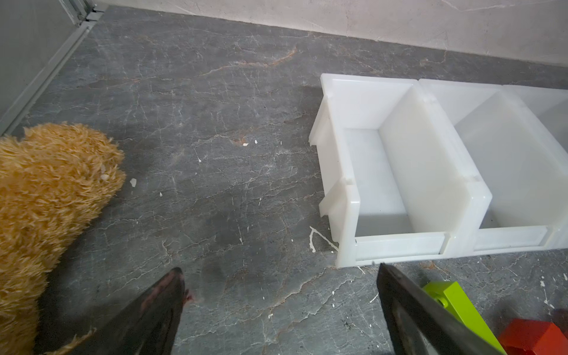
Question: Aligning with the brown plush toy. Lateral correction? Vertical correction? Use meters. Leave out the unit. Use signs: + is left and down.
Answer: [0.152, -0.023]

Question: Tell me whether the jaws would still fall short of the brown plush toy once pushed 0.04 m along their axis.
Answer: Yes

